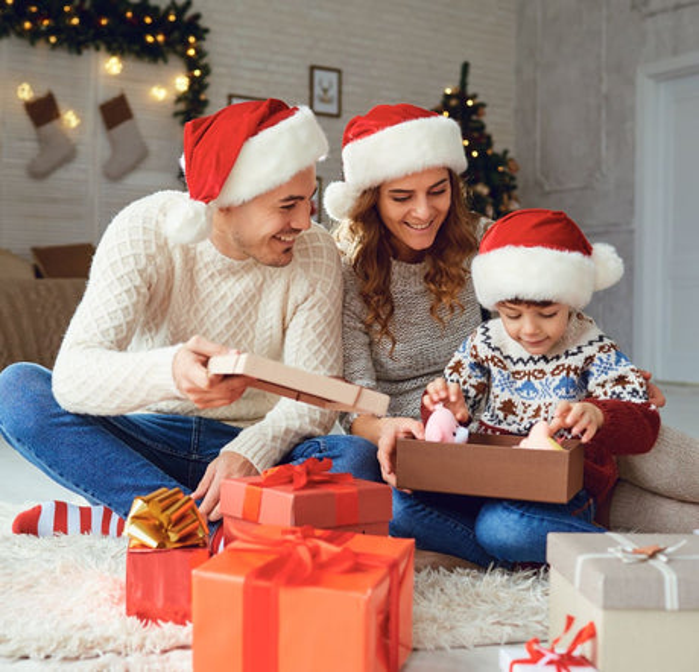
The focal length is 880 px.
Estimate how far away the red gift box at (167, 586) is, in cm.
124.8
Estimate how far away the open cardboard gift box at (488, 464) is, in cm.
140.3
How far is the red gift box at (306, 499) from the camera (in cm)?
131.6
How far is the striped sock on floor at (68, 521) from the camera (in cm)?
182.4
